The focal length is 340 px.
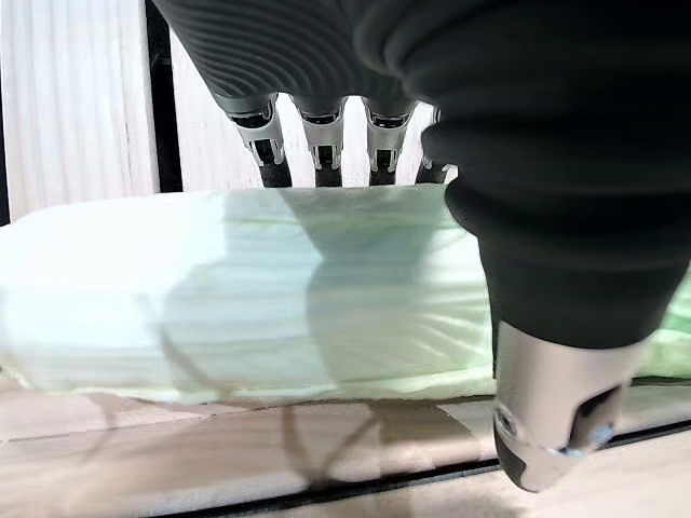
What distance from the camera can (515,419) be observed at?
63mm

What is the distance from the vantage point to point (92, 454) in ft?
0.292

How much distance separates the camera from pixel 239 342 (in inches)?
3.46

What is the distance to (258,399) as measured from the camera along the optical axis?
0.098m

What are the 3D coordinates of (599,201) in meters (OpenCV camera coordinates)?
(0.031, -0.010, 0.042)

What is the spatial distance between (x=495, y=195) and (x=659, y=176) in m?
0.018

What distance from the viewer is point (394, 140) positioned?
0.131 meters

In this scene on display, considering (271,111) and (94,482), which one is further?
(271,111)

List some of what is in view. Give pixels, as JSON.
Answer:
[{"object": "pale green cabbage", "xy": [249, 290]}]

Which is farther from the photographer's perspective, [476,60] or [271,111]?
[271,111]

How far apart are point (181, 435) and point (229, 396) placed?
1.5cm

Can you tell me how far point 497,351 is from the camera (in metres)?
0.063

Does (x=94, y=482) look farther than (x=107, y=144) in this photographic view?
No

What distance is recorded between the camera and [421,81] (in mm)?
52

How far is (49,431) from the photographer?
98 millimetres

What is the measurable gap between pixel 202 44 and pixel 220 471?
0.314ft

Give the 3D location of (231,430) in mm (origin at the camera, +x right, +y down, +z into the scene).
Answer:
(-33, 41, 93)
